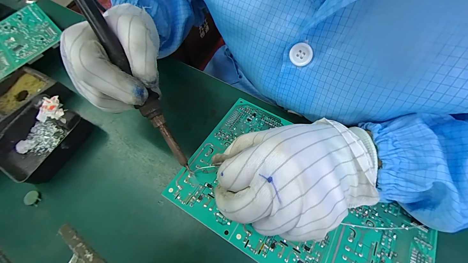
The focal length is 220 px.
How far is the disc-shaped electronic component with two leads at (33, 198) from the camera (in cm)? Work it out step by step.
Endpoints: (23, 199), (41, 199)
Real span ≈ 2.1 cm
Apparent span = 41 − 23 = 18 px
Distance = focal length × real span / apparent span = 220 × 2.1 / 18 = 25.7 cm
